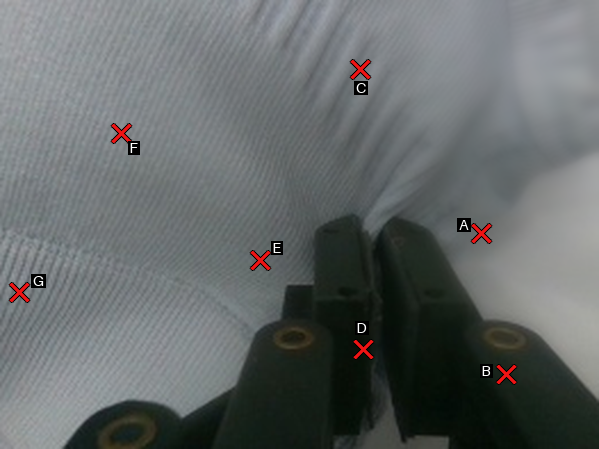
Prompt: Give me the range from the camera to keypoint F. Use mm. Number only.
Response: 93

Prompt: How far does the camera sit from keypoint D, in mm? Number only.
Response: 79

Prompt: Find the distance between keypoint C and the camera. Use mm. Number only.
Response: 105

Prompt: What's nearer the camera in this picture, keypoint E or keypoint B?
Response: keypoint B

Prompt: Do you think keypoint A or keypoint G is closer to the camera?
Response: keypoint G

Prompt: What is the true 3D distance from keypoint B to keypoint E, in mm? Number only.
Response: 65

